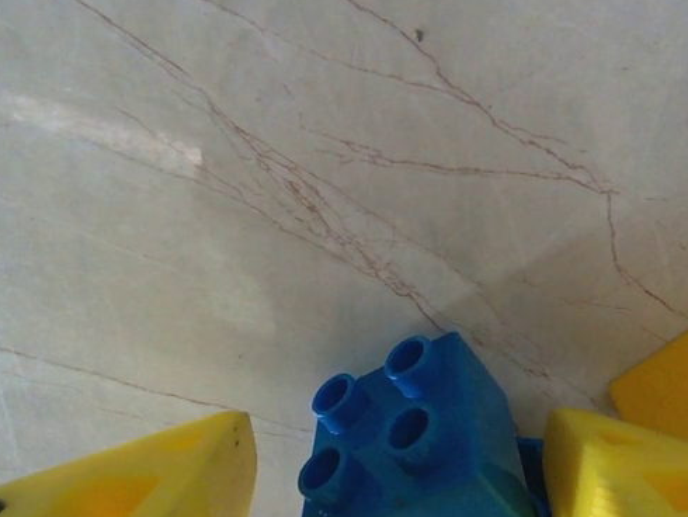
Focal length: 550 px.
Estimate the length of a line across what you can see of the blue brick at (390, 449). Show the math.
Physical span ≈ 3.5 cm
Opposite edges: (312, 449), (518, 449)
Apparent span = 518 − 312 = 206 px
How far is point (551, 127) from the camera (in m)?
0.08
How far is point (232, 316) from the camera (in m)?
0.10
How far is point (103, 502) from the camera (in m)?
0.07
